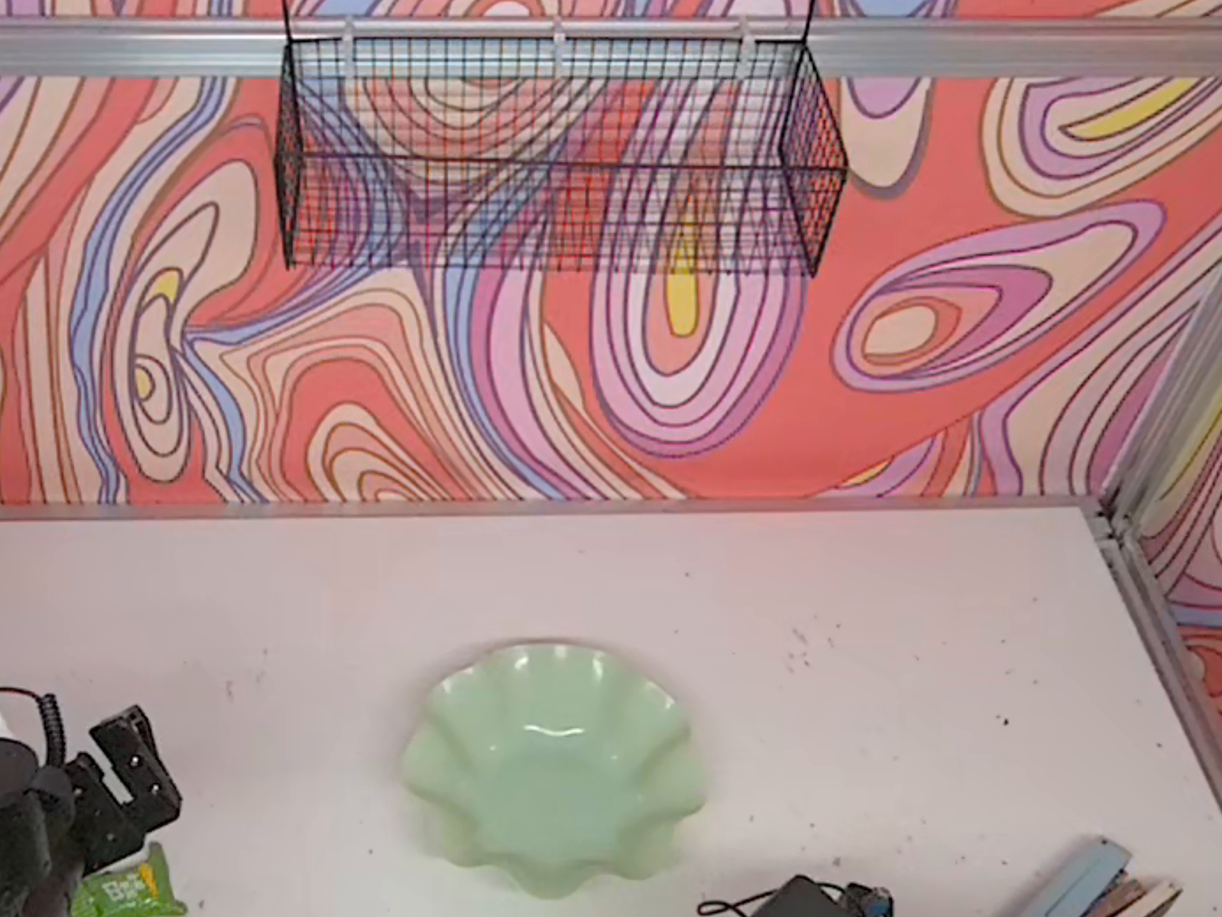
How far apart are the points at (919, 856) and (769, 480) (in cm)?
42.2
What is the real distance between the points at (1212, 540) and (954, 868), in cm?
43.2
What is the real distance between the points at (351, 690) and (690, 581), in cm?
33.4
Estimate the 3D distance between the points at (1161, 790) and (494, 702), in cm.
55.4
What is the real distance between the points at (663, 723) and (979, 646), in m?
0.32
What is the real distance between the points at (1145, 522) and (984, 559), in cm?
19.6
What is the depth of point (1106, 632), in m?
1.16
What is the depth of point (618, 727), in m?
1.04
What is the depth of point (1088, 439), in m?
1.24
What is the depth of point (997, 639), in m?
1.15
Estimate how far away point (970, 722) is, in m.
1.08
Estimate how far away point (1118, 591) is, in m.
1.20
